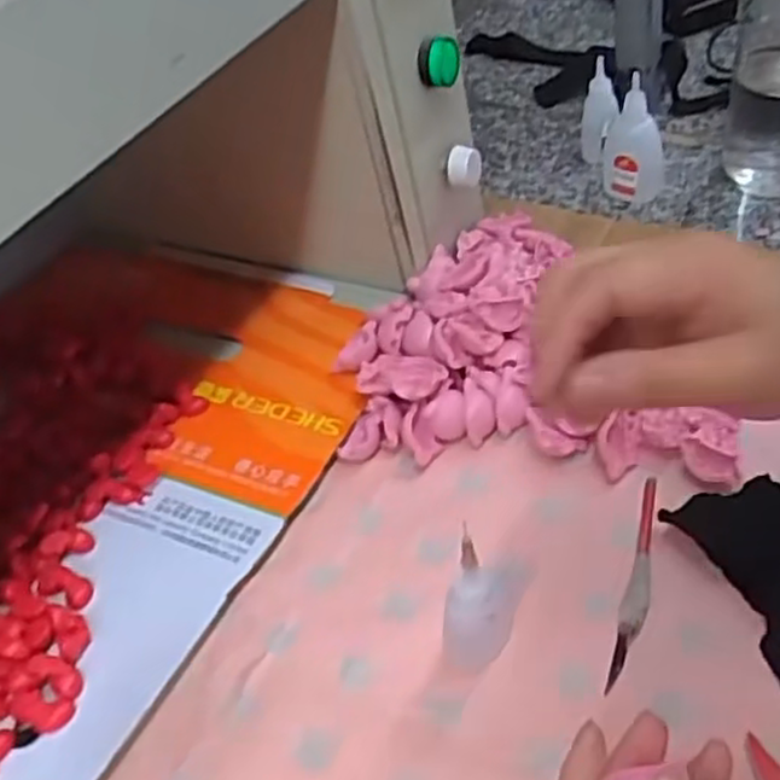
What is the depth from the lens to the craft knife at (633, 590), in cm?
43.3
